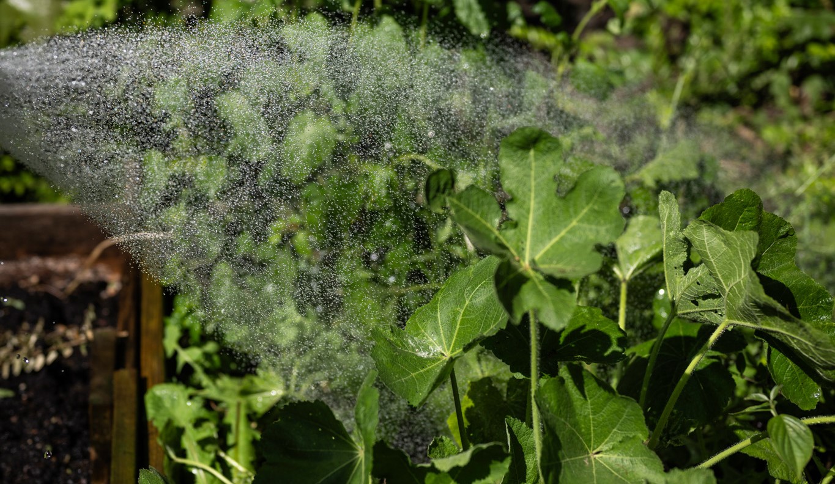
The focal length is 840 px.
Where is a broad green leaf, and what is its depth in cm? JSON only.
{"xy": [440, 332], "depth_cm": 86.2}
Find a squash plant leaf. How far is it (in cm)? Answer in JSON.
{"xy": [542, 225], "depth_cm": 70.8}
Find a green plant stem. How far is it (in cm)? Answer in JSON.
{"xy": [681, 385], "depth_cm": 81.8}
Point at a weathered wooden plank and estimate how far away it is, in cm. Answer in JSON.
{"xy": [151, 355], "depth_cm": 121.3}
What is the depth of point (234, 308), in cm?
105.7
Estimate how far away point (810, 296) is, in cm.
79.5
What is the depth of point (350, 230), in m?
1.09
